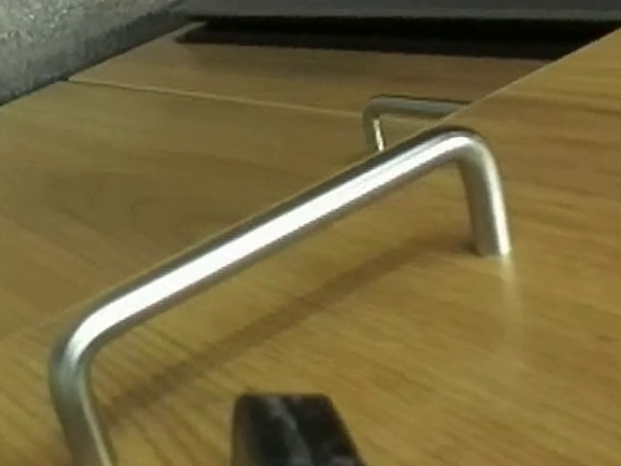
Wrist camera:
Comparing how far the spot at pixel x=275, y=400 and the bar handle near x=266, y=236 are from the camera, the farther is the bar handle near x=266, y=236.
Comparing how far the spot at pixel x=235, y=112 and the spot at pixel x=155, y=65 are from the camera, the farther is the spot at pixel x=155, y=65.
The spot at pixel x=33, y=143 sits 704 mm from the camera.
